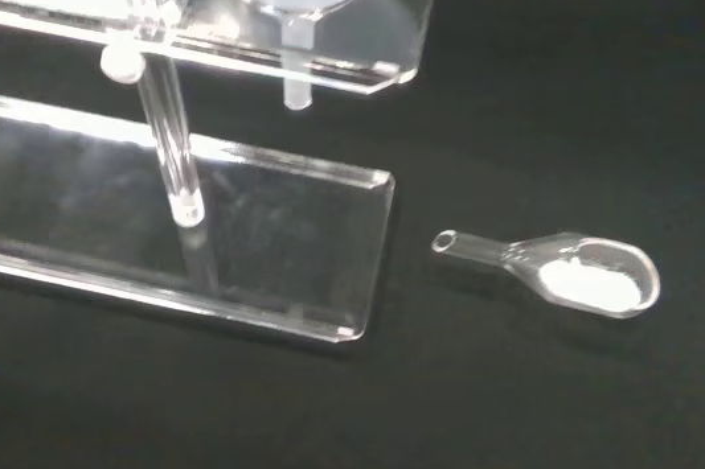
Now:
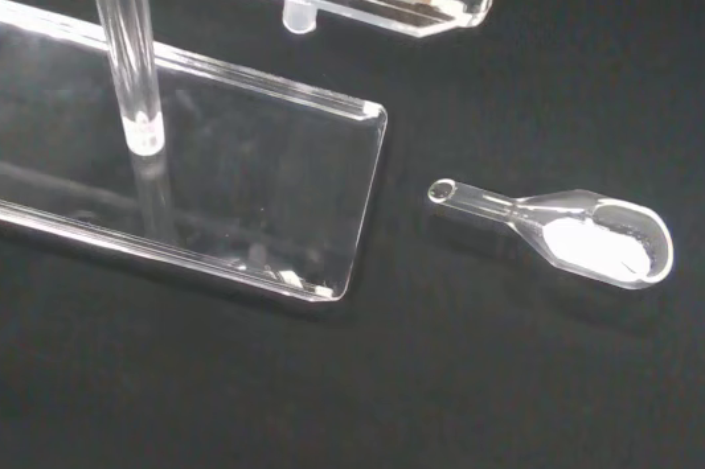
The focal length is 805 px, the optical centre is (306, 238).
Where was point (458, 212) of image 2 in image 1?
[459, 258]
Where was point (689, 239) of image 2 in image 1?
[674, 272]
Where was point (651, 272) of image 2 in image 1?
[641, 302]
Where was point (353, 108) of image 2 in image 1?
[365, 178]
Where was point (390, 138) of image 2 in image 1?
[400, 200]
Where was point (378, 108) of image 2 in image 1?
[387, 176]
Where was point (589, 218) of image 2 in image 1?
[575, 257]
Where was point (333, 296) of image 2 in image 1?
[354, 335]
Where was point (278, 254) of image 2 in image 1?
[304, 303]
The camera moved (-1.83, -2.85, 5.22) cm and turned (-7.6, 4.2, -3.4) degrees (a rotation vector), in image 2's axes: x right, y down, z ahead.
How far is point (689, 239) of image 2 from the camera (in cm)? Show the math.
In image 1: (674, 272)
Lens distortion: small
Corrected for the turn = (674, 272) rotated by (7.6, -4.2, 3.4) degrees = (606, 185)
Parallax in x = 606 − 689 = -83 px
Pixels from centre = 606 − 306 = 300 px
Depth = (focal length × move right − pixels from centre × move ahead) / parallax = (805 × (-1.83) − 300 × 5.22) / (-83) = (-1473.15 − 1566) / (-83) = -3039.15 / (-83) = 36.6 cm
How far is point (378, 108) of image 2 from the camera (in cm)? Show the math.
In image 1: (387, 176)
Lens distortion: small
Corrected for the turn = (387, 176) rotated by (7.6, -4.2, 3.4) degrees = (335, 71)
Parallax in x = 335 − 378 = -43 px
Pixels from centre = 335 − 306 = 29 px
Depth = (focal length × move right − pixels from centre × move ahead) / parallax = (805 × (-1.83) − 29 × 5.22) / (-43) = (-1473.15 − 151.38) / (-43) = -1624.53 / (-43) = 37.8 cm
